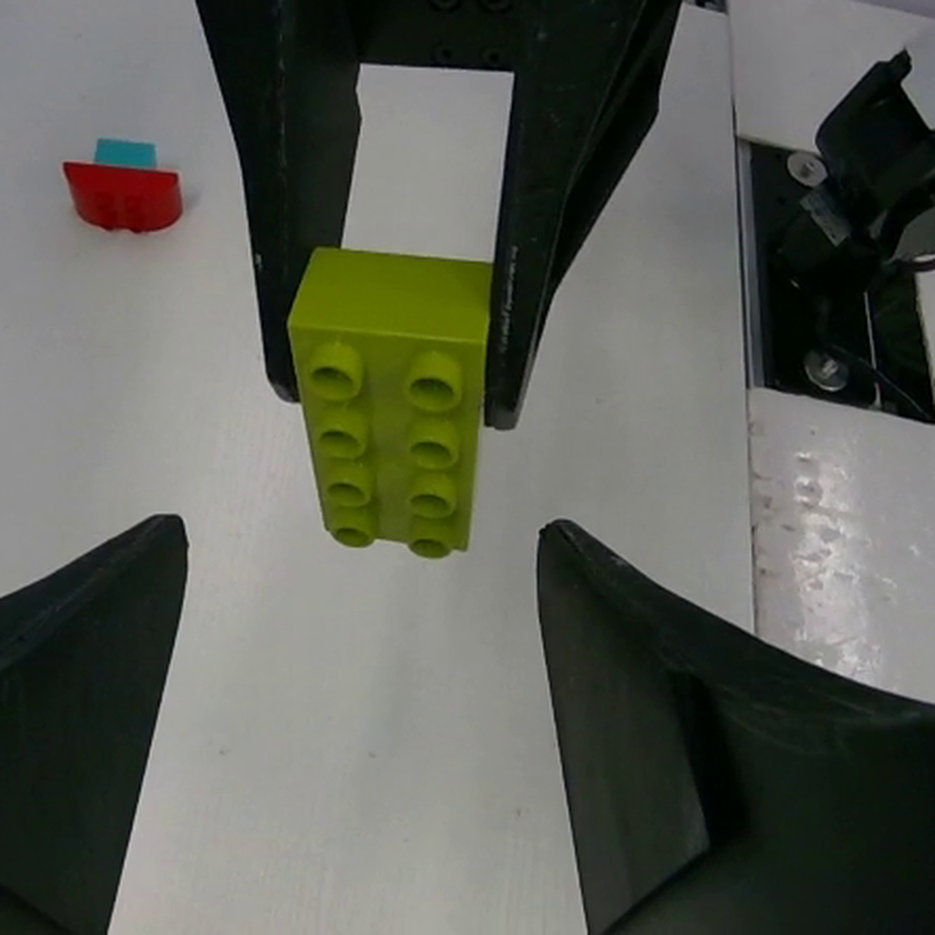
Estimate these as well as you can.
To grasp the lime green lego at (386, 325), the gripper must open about 3 cm.
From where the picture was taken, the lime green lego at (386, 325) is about 13 cm away.
